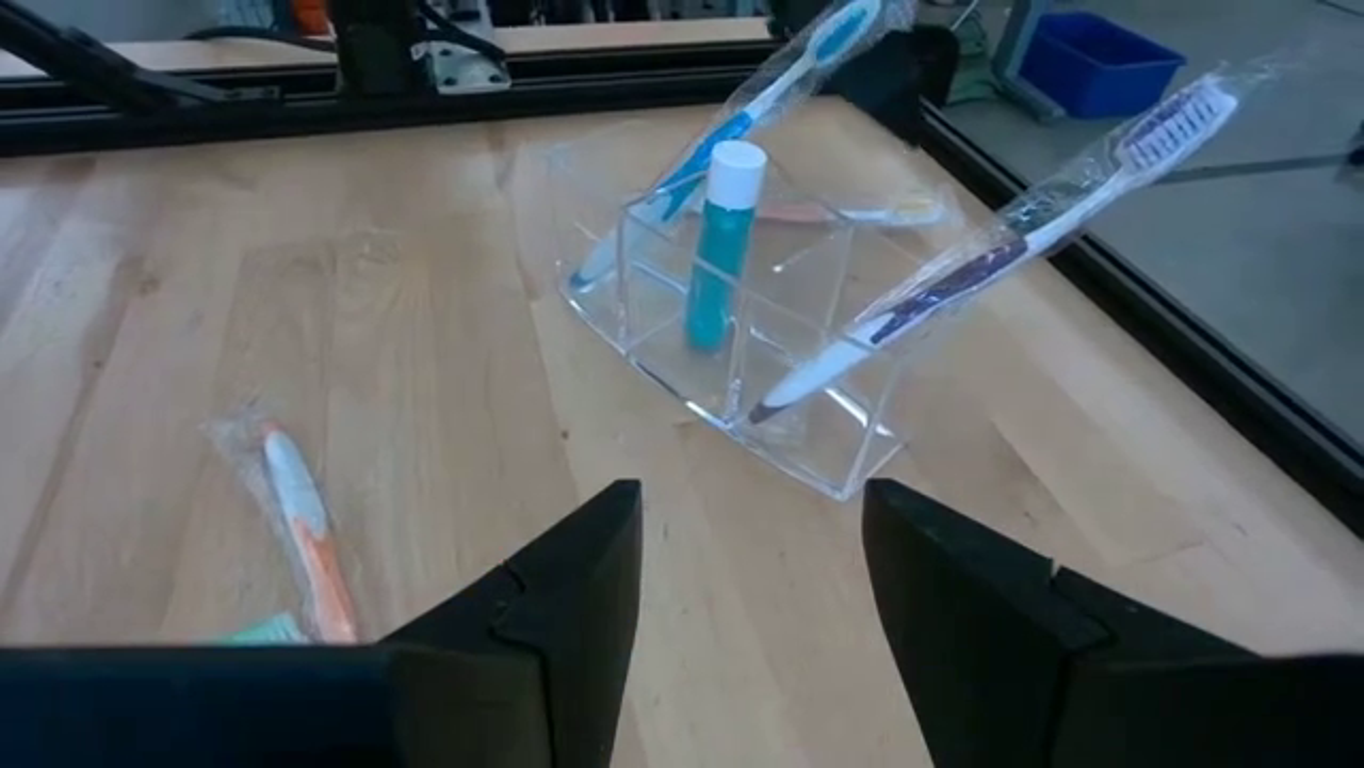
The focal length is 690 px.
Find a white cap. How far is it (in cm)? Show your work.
Location: (736, 158)
Opposite edges: (730, 207), (741, 141)
Size in the image = √((741 - 730)² + (207 - 141)²) = 67 px
True size ≈ 2.7 cm
Distance = focal length × true size / size in the image = 690 × 2.7 / 67 = 27.8 cm
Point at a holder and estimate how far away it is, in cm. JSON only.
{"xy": [821, 267], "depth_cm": 38.8}
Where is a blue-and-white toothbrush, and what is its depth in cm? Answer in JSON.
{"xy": [945, 291], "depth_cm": 19.7}
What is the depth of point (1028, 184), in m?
0.430
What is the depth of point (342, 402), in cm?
29.6
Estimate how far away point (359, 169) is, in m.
0.432
